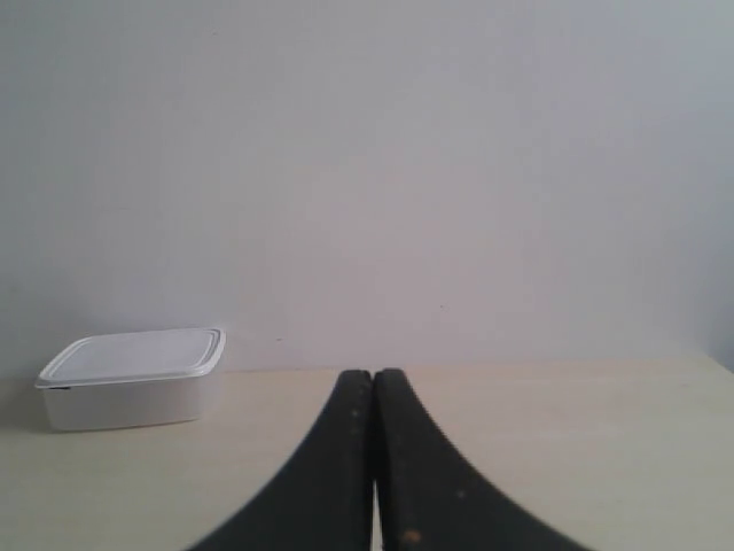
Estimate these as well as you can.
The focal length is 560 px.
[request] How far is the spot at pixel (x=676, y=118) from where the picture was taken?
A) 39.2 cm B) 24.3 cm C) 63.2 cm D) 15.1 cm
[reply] C
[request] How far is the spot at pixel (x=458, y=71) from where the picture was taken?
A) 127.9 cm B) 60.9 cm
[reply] B
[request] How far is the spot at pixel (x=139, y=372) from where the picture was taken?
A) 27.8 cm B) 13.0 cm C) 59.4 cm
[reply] C
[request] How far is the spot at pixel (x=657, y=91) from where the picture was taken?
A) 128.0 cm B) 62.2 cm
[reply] B
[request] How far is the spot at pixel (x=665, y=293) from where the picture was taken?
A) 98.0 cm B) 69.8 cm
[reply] B
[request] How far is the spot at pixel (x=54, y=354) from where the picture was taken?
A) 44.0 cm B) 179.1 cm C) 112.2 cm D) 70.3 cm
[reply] D
